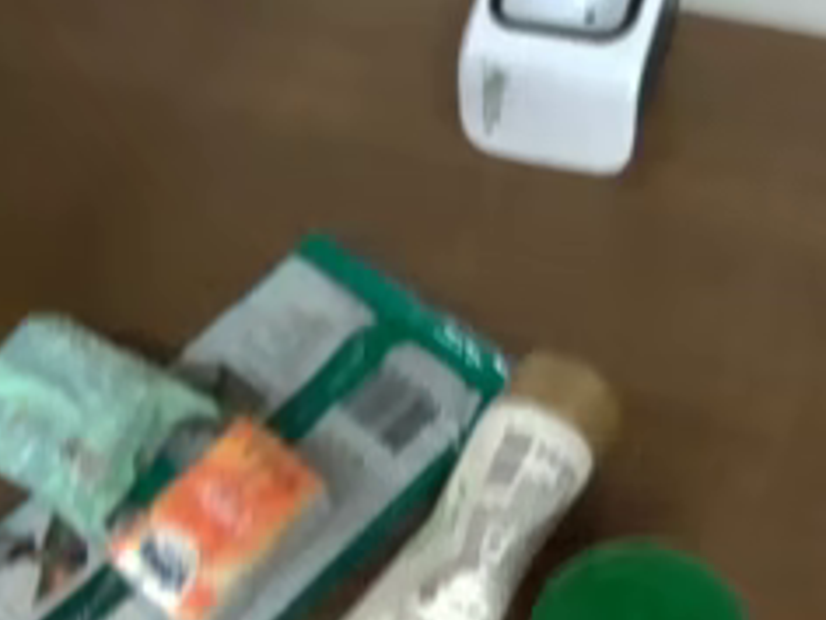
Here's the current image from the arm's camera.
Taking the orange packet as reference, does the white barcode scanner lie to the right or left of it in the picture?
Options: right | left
right
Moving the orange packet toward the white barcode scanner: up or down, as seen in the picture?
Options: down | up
up
